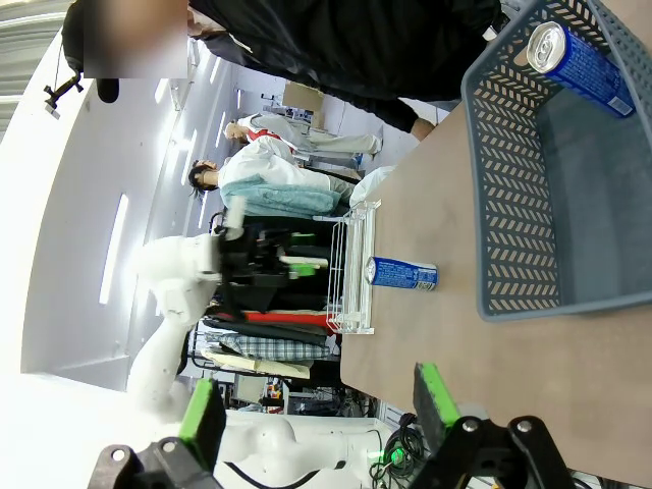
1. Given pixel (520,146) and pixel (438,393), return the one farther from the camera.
pixel (520,146)
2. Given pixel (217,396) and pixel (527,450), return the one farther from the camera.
pixel (217,396)
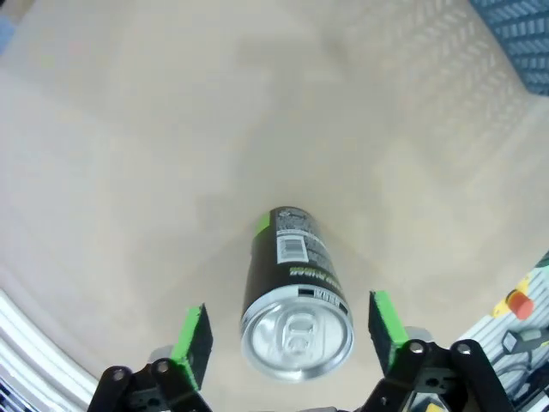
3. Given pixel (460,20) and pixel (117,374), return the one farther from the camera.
pixel (460,20)
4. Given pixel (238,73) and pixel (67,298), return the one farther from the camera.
pixel (67,298)
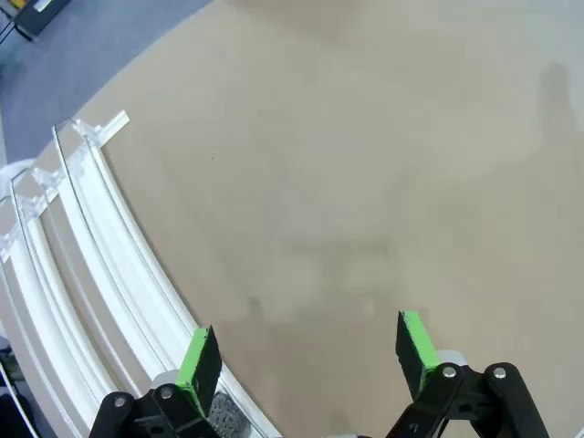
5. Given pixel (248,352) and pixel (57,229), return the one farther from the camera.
pixel (57,229)
